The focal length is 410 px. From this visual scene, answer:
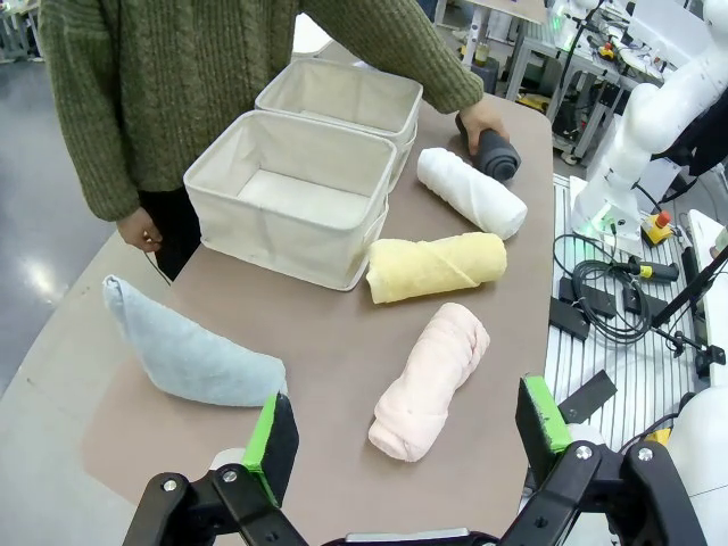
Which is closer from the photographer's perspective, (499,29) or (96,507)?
(96,507)

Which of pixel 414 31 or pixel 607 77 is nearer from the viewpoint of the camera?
pixel 414 31

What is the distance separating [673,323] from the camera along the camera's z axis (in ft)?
2.71

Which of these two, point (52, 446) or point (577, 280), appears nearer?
point (577, 280)

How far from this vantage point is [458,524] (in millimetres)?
449

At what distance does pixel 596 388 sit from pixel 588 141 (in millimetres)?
2199

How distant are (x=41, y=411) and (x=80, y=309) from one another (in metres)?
0.49

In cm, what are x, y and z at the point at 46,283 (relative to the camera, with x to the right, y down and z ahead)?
(-152.9, 3.1, 157.6)

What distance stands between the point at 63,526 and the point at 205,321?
4.100ft

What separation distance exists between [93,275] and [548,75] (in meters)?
3.41

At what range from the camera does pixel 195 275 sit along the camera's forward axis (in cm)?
62.7

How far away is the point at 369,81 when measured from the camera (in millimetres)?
799

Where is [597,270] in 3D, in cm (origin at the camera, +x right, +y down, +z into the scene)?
(57.5, -1.8, 89.5)

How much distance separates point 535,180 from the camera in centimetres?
84.4

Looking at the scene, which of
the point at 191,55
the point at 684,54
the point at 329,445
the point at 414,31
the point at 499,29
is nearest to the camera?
the point at 329,445

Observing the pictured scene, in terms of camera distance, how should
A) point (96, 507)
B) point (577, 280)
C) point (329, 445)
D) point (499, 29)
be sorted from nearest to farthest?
point (329, 445) < point (577, 280) < point (96, 507) < point (499, 29)

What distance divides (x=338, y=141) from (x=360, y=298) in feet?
0.89

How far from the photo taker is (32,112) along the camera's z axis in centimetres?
245.8

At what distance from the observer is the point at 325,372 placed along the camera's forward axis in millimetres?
558

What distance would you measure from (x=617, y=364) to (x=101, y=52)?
1.11m

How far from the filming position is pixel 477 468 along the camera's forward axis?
0.49 meters

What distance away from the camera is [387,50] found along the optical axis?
28.30 inches

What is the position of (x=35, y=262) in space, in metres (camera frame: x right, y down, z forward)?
(-1.674, -0.078, 1.639)
